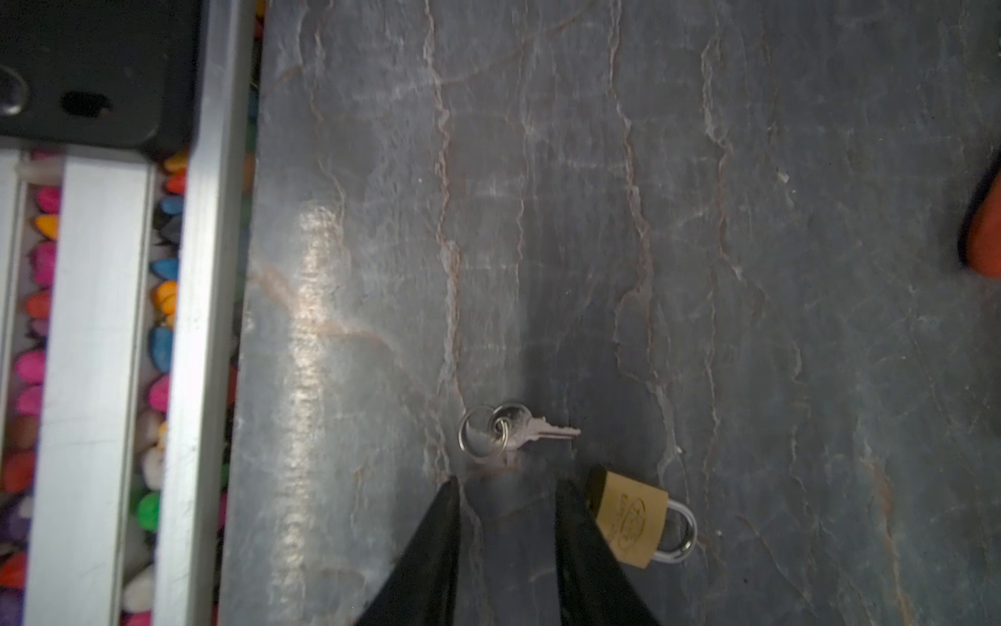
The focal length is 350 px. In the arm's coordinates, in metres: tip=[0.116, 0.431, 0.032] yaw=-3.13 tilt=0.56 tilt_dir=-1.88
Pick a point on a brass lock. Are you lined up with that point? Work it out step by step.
Brass lock: pixel (631, 515)
Going straight down, the gripper lands at: (488, 468)
Error right in the picture ≈ 0.045 m
Error up in the picture ≈ -0.014 m
Picture right, in the arm's axes = (cos(yaw), sin(yaw)) = (cos(-3.13), sin(-3.13)) = (-1.000, -0.012)
Picture up, in the arm's axes = (-sin(yaw), cos(yaw)) = (0.012, -1.000)
Move = error right × picture right + error up × picture up = 0.045 × (-1.000, -0.012) + (-0.014) × (0.012, -1.000) = (-0.045, 0.013) m
Target = tip + move = (0.116, 0.431) + (-0.045, 0.013) = (0.071, 0.444) m
Length of the move = √((-0.045)² + 0.013²) = 0.047 m
Lined up (within 0.02 m)? 0.047 ≥ 0.02, so no
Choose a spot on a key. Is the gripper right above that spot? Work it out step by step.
Key: pixel (533, 432)
Going straight down, the gripper lands at: (488, 468)
Error right in the picture ≈ 0.015 m
Error up in the picture ≈ 0.010 m
Picture right, in the arm's axes = (cos(yaw), sin(yaw)) = (cos(-3.13), sin(-3.13)) = (-1.000, -0.012)
Picture up, in the arm's axes = (-sin(yaw), cos(yaw)) = (0.012, -1.000)
Move = error right × picture right + error up × picture up = 0.015 × (-1.000, -0.012) + 0.010 × (0.012, -1.000) = (-0.015, -0.010) m
Target = tip + move = (0.116, 0.431) + (-0.015, -0.010) = (0.101, 0.421) m
Length of the move = √((-0.015)² + (-0.010)²) = 0.018 m
Lined up (within 0.02 m)? 0.018 < 0.02, so yes
